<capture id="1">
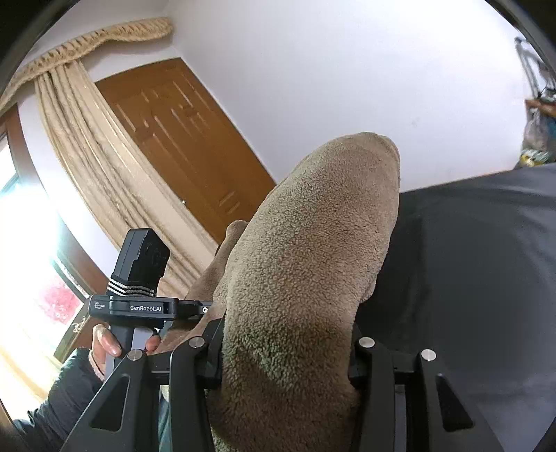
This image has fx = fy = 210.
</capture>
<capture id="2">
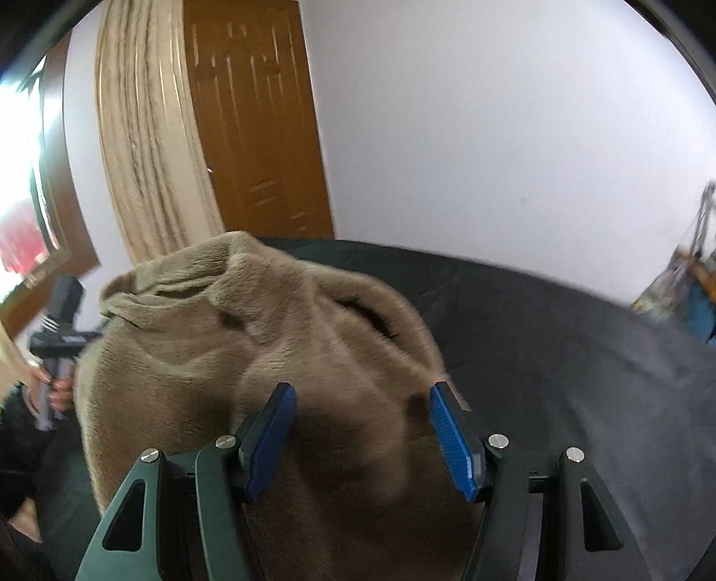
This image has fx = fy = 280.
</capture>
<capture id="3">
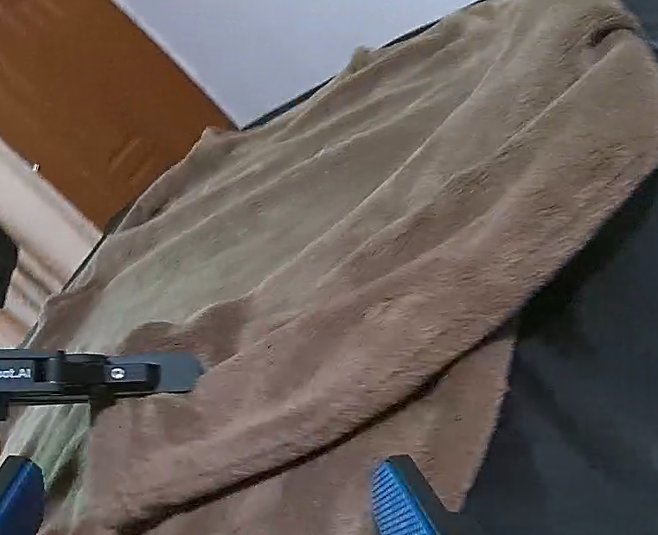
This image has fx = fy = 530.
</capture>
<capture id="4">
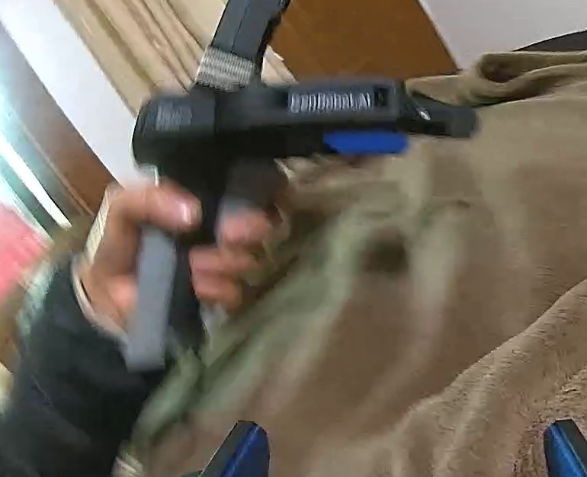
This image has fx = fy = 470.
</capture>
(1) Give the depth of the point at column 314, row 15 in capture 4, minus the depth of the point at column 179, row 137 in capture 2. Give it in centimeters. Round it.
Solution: 83 centimeters
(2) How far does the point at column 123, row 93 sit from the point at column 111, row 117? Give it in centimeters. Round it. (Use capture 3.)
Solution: 12 centimeters
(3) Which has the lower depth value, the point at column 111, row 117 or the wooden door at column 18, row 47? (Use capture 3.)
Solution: The wooden door at column 18, row 47
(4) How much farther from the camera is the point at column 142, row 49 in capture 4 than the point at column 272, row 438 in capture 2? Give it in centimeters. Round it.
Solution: 108 centimeters
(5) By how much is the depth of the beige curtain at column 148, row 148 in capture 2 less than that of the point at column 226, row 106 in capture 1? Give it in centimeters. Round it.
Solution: 70 centimeters
